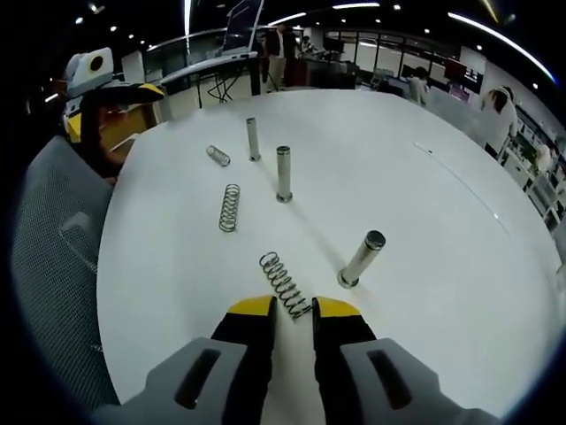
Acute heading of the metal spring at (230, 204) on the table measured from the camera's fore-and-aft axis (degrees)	3°
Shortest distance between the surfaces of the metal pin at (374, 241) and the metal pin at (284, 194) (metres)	0.088 m
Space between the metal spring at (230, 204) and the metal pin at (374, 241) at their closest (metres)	0.099 m
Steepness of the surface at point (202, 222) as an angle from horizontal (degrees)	0°
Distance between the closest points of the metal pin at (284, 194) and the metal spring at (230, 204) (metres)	0.040 m
